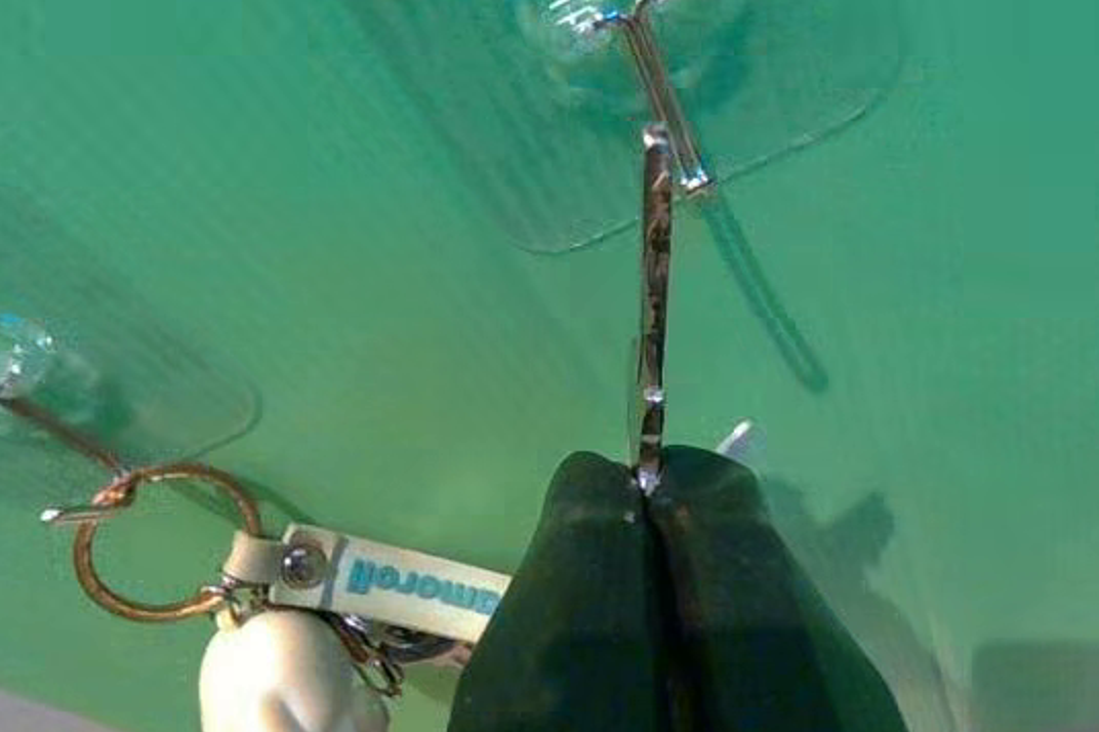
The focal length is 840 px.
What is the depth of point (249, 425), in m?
0.132
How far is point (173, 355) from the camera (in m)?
0.119
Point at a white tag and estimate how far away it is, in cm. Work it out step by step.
Location: (380, 581)
Opposite edges: (382, 621), (397, 548)
Size in pixels = sqrt((397 - 382)**2 + (621 - 548)**2) = 75 px
True size ~ 1.4 cm
Distance from the camera = focal length * true size / size in pixels = 840 * 1.4 / 75 = 15.7 cm
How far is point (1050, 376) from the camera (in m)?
0.146
